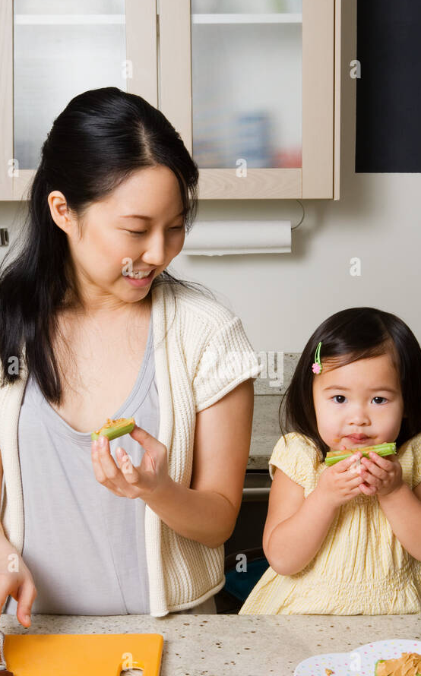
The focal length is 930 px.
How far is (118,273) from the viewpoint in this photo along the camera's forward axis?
1.27 m

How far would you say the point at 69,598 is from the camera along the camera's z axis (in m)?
1.29

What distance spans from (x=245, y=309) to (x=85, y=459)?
1.52 metres

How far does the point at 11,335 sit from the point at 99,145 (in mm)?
298

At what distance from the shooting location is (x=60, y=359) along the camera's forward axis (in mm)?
1355

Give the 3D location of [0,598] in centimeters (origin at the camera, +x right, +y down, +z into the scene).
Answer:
(-24, 30, 107)

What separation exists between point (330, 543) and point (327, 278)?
4.72 feet

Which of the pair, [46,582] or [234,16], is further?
[234,16]

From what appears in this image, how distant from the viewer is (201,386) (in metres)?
1.33

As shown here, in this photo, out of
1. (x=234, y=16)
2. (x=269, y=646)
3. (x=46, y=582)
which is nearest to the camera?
(x=269, y=646)

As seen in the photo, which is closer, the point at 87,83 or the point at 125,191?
the point at 125,191

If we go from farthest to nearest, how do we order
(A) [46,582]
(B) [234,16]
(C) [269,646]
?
(B) [234,16] → (A) [46,582] → (C) [269,646]

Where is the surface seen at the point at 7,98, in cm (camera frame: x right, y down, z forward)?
(-51, -61, 242)

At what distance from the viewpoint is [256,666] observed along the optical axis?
1.03 meters

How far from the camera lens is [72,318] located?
1.39m

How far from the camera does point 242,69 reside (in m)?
2.43

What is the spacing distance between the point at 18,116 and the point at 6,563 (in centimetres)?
156

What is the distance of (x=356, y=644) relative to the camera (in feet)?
3.57

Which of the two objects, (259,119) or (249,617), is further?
(259,119)

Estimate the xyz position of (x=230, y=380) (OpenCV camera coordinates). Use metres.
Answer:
(0.03, 0.06, 1.32)

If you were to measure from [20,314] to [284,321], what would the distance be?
1.51 metres

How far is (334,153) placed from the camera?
2.41 m

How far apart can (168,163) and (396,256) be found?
5.29 feet
